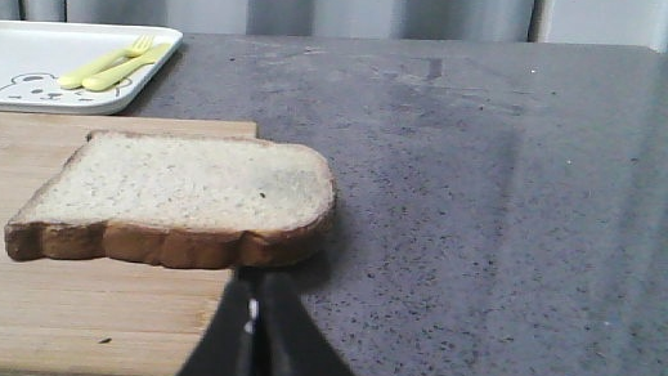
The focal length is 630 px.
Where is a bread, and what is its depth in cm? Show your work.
Location: (169, 200)
Edge pixels: (34, 194), (332, 207)
Size in pixels = √((332 − 34)² + (207 − 194)²) = 298 px
Real size ≈ 13.7 cm
Distance = focal length × real size ÷ size in pixels = 630 × 13.7 ÷ 298 = 29.0 cm
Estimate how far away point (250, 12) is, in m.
0.763
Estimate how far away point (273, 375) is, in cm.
8.2
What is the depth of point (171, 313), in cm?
24.1
